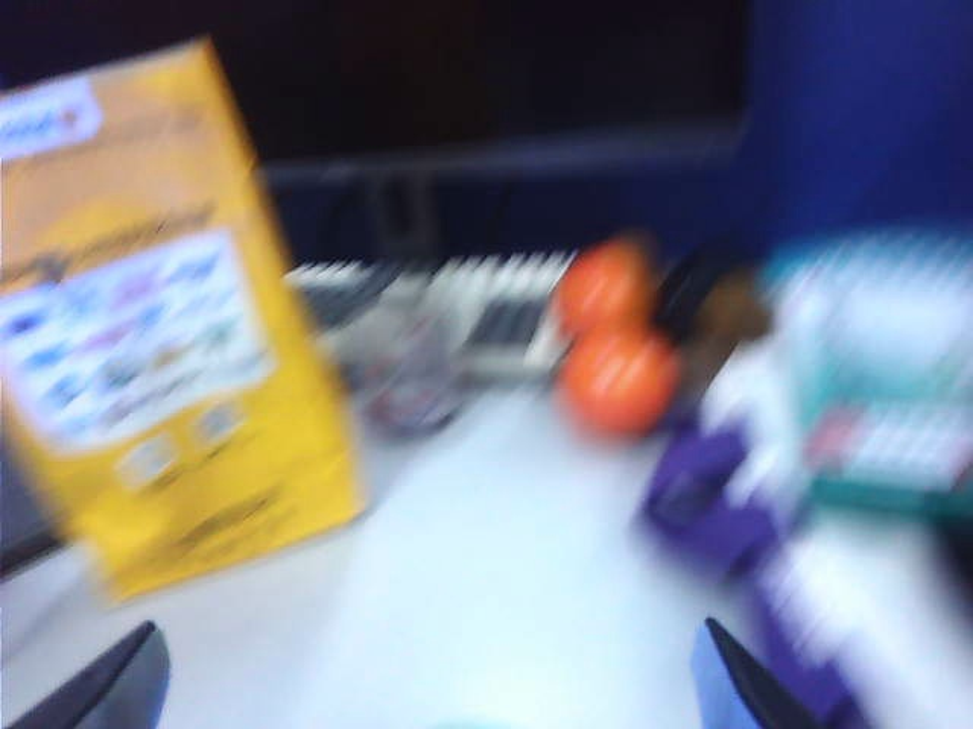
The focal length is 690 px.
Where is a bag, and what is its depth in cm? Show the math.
Position in the image: (152, 319)
Edge pixels: (49, 83), (231, 566)
Apparent size = √((231 - 49)² + (566 - 83)²) = 516 px
Physical size ≈ 28.0 cm
Distance = focal length · physical size / apparent size = 690 · 28.0 / 516 = 37.4 cm
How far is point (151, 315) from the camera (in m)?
0.346
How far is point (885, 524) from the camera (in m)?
0.322
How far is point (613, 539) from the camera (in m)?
0.414
